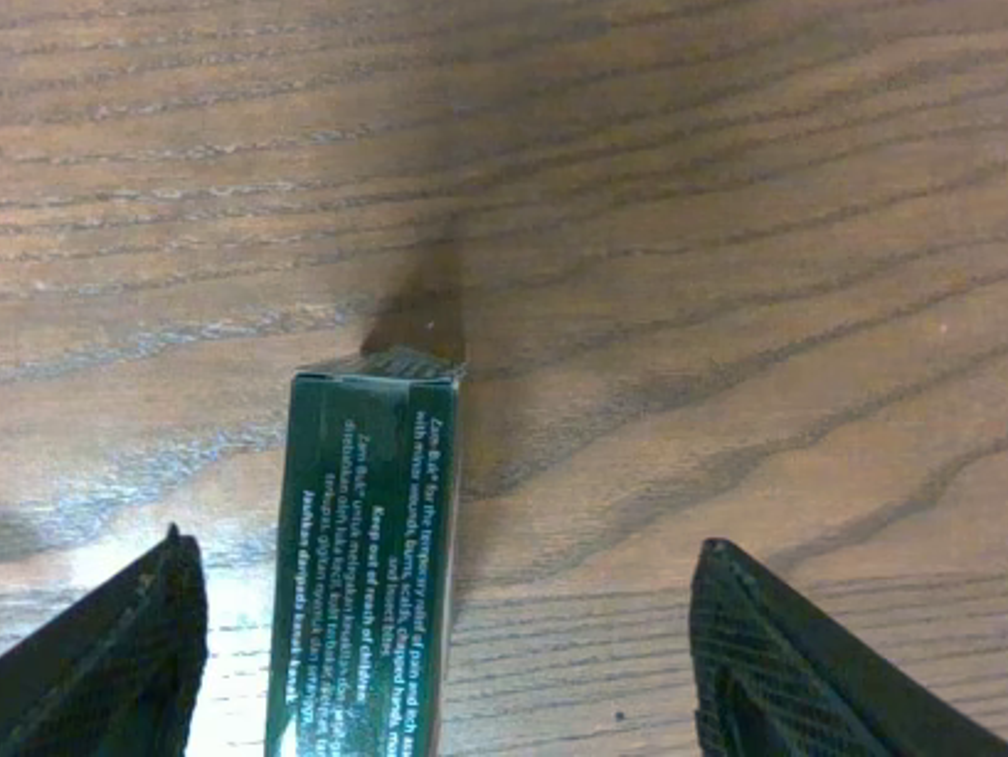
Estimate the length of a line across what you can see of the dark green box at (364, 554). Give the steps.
Real span ≈ 2.4 cm
Edge pixels: (280, 548), (449, 560)
Span in pixels = √((449 − 280)² + (560 − 548)²) = 169 px
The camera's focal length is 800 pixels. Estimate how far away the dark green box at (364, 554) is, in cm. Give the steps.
Distance from the camera = focal length × real span / span in pixels = 800 × 2.4 / 169 = 11.4 cm
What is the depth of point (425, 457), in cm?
11.1
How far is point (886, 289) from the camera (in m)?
0.180
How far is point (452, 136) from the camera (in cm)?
17.8
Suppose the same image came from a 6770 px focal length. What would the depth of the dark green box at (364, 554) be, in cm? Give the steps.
Distance from the camera = focal length × real span / span in pixels = 6770 × 2.4 / 169 = 96.1 cm
